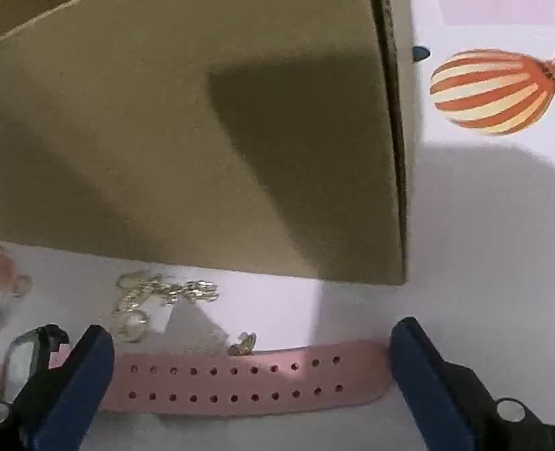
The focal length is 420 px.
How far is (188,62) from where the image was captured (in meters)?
0.068

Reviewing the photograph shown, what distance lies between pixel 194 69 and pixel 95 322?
131 mm

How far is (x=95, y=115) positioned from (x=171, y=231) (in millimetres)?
55

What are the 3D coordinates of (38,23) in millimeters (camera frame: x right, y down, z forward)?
(-44, -38, 62)

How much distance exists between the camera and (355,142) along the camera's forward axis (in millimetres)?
78

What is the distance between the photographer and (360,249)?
0.116 metres

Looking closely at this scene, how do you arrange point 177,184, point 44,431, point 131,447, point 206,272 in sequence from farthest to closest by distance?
point 206,272 > point 131,447 > point 177,184 > point 44,431

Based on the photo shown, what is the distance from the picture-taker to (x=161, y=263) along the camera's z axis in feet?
0.542

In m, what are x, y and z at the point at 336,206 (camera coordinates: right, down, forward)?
(0.014, -0.004, 0.100)

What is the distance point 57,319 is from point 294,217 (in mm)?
129

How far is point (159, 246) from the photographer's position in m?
0.149

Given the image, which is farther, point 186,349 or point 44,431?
point 186,349

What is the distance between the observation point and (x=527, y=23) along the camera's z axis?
18.1cm

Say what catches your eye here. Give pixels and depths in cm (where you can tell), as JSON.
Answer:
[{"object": "holed strap", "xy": [246, 380], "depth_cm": 12.6}, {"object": "gold chain", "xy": [162, 293]}]

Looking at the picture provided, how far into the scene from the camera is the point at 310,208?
102mm

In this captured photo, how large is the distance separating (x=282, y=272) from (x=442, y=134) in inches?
3.41

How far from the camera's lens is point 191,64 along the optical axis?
2.68 inches

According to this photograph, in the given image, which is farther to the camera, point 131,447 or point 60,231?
point 60,231
